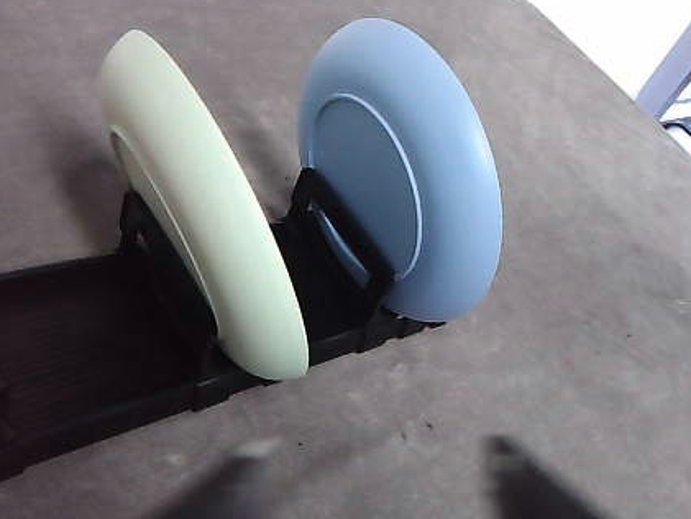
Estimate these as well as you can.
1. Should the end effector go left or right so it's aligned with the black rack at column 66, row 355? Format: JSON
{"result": "left"}
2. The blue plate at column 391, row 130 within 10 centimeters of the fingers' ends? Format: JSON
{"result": false}
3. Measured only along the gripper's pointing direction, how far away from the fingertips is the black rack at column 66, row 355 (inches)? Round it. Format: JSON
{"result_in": 11}
